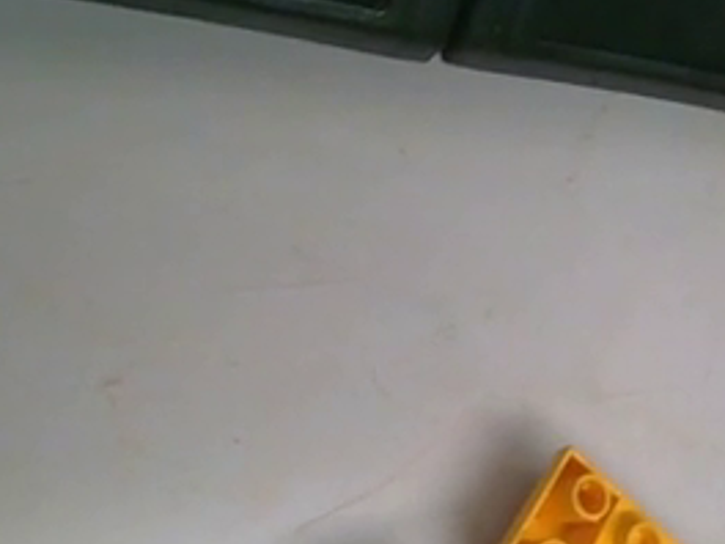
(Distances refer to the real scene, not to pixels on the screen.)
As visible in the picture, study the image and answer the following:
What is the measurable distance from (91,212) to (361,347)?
0.191 ft

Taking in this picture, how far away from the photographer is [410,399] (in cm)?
22.5

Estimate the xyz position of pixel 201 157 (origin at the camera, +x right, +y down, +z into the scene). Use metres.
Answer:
(-0.031, -0.022, 0.220)

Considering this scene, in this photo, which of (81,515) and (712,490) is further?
(712,490)

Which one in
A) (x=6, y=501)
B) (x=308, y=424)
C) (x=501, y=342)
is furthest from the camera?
(x=501, y=342)

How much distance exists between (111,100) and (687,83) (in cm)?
12.2

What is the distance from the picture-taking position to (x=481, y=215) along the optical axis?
244 millimetres

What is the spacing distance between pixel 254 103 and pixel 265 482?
77 mm

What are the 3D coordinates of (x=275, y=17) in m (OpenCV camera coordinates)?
(-0.015, -0.046, 0.206)

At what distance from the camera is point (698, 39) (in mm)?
237

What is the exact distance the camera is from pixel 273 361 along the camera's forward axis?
21.5 cm

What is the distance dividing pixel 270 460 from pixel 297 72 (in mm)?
82

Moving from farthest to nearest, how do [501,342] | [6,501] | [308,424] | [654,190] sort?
[654,190]
[501,342]
[308,424]
[6,501]

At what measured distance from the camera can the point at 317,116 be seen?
233 mm

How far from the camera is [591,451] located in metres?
0.239

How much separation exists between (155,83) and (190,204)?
25mm

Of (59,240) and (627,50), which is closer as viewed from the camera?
(59,240)

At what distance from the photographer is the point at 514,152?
252mm

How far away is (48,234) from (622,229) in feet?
0.432

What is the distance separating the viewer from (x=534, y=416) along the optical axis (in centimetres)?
23.6

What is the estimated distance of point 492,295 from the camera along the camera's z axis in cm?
23.9

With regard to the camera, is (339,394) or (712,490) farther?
(712,490)

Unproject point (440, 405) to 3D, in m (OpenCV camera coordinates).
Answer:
(0.017, 0.028, 0.227)
